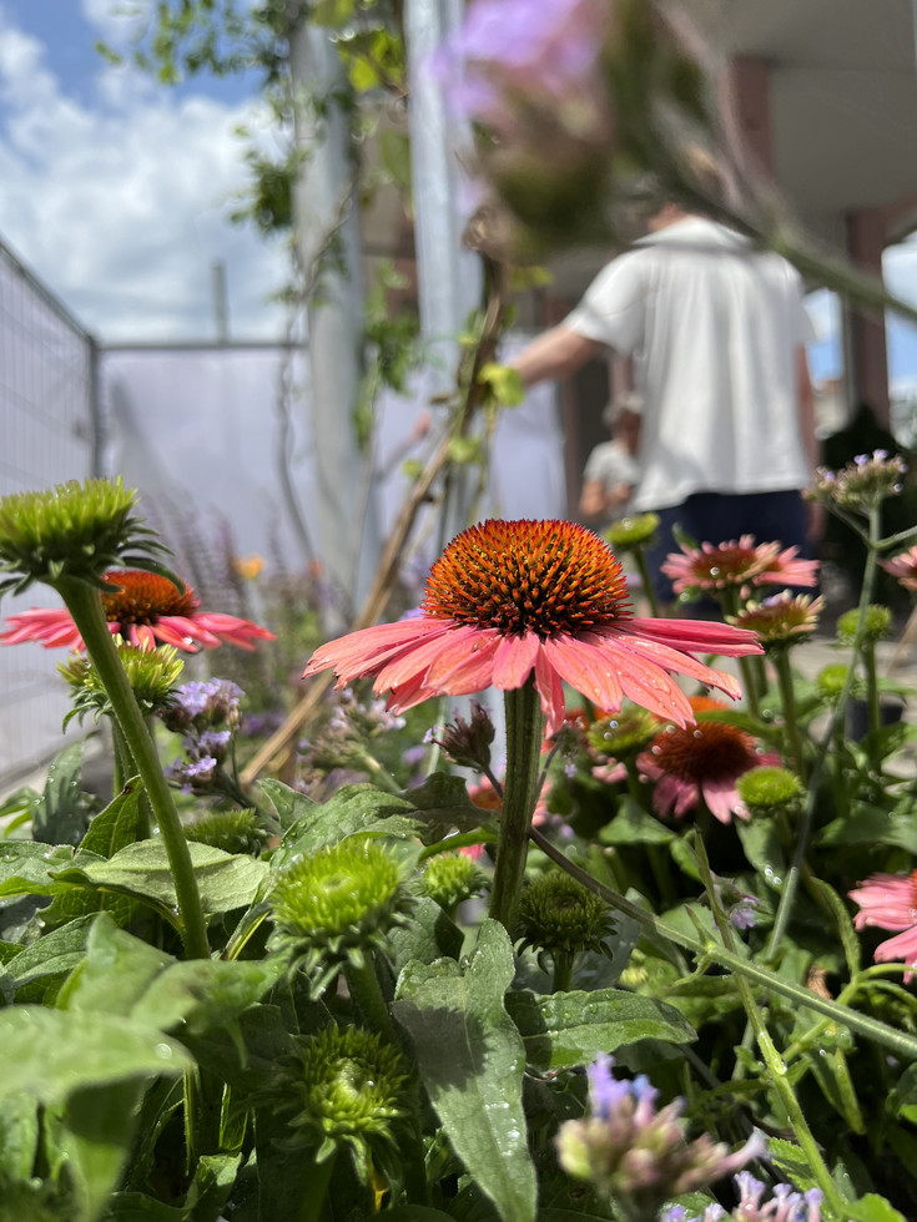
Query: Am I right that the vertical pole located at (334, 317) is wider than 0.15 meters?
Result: No
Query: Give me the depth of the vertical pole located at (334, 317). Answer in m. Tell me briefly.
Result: Roughly 2.09 meters from the viewpoint.
